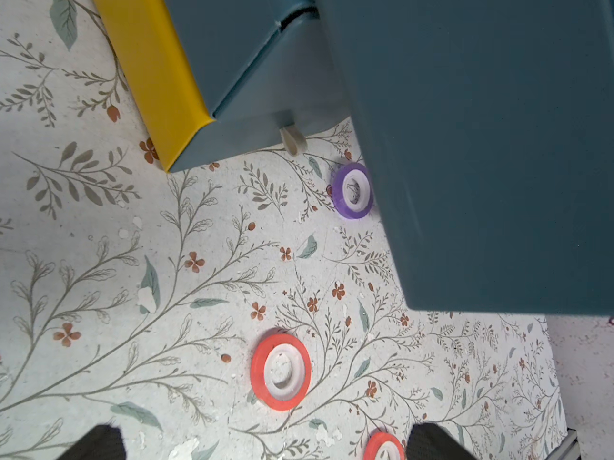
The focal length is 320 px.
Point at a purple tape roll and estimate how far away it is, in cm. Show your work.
Position in the image: (351, 188)
Edges: (347, 164), (356, 218)
Size in pixels = sqrt((356 - 347)**2 + (218 - 164)**2) = 55 px
True size ~ 5.4 cm
Depth = focal length * true size / size in pixels = 320 * 5.4 / 55 = 31.4 cm
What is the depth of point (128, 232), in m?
0.207
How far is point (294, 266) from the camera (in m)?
0.277
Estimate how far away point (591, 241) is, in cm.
7.1
